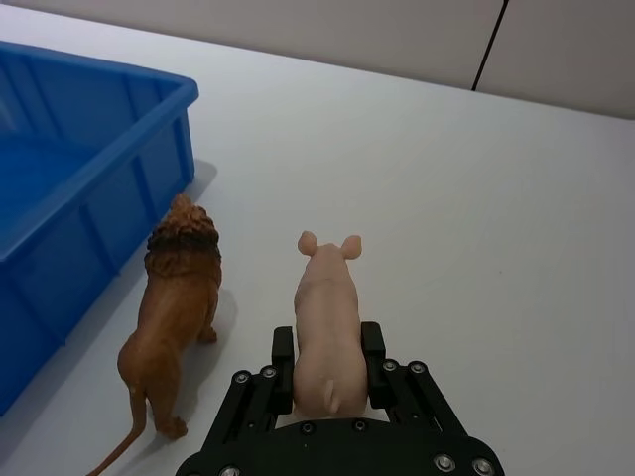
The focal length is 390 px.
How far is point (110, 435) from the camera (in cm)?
16.9
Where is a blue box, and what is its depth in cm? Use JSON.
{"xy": [149, 90], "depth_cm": 26.4}
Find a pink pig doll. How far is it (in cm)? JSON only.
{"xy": [326, 307], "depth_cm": 16.3}
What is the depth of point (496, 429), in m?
0.183
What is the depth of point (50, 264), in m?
0.173
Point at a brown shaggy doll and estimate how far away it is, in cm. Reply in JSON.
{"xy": [178, 307], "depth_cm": 16.1}
